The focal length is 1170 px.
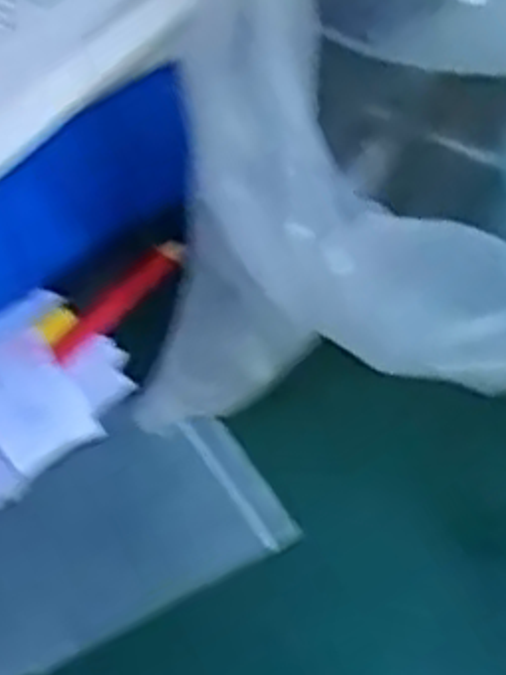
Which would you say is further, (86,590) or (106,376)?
(106,376)

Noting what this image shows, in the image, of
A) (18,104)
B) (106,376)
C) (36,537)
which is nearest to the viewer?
(18,104)

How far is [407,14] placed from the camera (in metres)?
0.41

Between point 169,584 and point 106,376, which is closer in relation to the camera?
point 169,584

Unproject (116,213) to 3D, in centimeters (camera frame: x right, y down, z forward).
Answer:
(-5.4, -4.9, 47.0)

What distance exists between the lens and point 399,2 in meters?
0.41

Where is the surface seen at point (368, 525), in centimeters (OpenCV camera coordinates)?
(4.1, 6.7, 41.3)

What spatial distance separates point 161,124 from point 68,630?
184mm

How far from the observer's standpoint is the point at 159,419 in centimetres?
43.9

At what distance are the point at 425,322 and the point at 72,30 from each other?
151mm

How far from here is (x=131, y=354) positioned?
0.46 m

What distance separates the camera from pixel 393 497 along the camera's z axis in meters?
0.42

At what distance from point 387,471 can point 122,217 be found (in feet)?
0.49

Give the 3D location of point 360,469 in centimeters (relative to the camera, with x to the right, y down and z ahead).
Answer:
(3.9, 4.8, 42.5)

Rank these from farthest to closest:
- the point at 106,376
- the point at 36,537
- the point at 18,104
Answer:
the point at 106,376, the point at 36,537, the point at 18,104

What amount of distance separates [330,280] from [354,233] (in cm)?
1.4

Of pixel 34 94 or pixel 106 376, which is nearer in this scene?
pixel 34 94

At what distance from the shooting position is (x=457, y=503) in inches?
16.57

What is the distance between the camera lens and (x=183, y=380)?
44.1 centimetres

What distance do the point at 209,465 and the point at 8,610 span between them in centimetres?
8.8

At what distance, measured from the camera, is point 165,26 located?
384mm

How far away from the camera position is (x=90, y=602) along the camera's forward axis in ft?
1.30

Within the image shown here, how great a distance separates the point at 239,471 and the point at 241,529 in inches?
0.94
